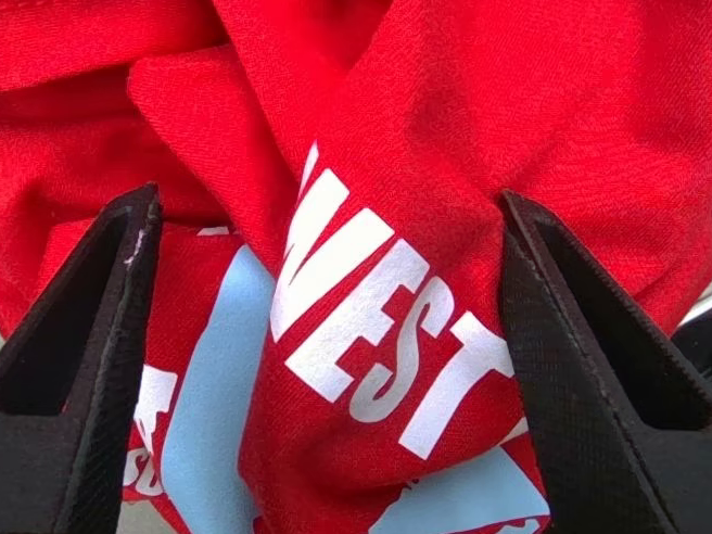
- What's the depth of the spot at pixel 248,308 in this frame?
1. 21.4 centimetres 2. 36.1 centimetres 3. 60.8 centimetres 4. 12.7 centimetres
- 4
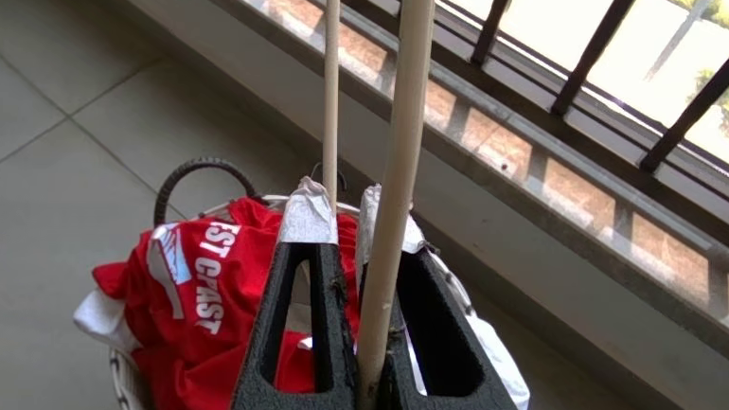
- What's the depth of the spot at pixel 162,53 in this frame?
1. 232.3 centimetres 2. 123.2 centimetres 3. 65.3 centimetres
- 2
